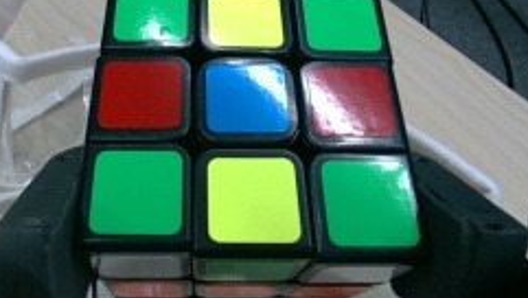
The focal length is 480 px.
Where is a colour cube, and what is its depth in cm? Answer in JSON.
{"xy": [250, 196], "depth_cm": 7.4}
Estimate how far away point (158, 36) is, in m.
0.089
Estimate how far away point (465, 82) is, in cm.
38.1
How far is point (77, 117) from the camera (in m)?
0.340
